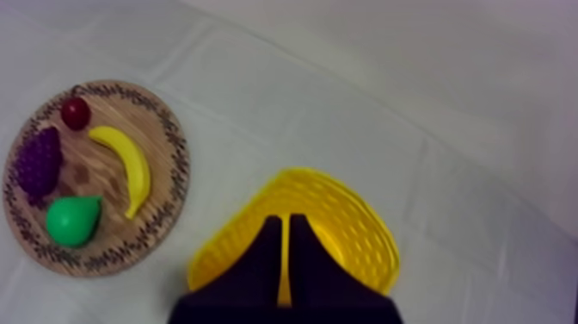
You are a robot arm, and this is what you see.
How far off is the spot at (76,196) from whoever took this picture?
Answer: about 0.358 m
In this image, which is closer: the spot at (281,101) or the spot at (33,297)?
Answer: the spot at (33,297)
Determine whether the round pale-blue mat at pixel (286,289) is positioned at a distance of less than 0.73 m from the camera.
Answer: not in the image
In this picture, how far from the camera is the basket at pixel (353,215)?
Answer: about 0.414 m
